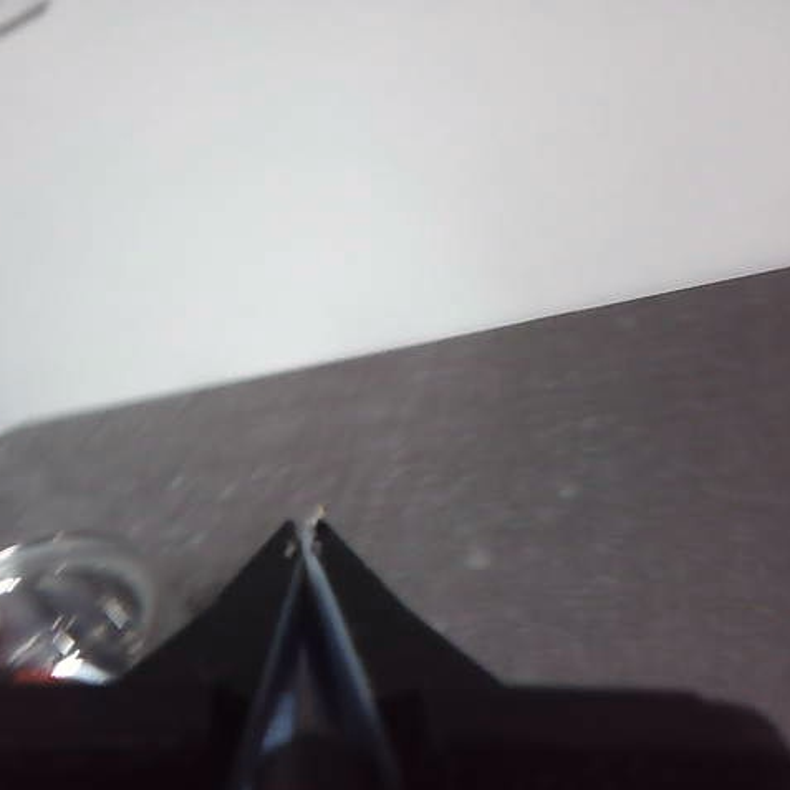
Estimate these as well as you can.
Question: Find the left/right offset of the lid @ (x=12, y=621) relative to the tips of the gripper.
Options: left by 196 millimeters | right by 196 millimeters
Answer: left by 196 millimeters

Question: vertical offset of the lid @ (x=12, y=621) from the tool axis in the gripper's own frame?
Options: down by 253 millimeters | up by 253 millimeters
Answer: down by 253 millimeters

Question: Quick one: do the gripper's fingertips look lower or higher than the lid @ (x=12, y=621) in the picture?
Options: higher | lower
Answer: higher

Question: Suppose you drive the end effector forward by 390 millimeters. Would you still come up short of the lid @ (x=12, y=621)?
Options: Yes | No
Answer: No

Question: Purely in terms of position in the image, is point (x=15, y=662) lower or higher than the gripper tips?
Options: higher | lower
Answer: lower

